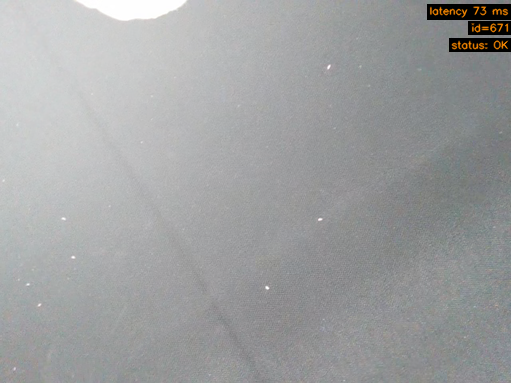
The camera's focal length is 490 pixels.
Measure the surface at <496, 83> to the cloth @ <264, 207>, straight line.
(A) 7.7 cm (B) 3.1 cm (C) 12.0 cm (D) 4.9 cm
C
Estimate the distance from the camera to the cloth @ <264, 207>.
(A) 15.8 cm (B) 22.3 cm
B
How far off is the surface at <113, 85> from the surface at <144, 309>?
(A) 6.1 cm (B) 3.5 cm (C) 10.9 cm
C
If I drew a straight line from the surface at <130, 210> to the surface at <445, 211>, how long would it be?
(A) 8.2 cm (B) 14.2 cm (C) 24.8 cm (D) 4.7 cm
B
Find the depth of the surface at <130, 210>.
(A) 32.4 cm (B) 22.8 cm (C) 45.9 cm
B
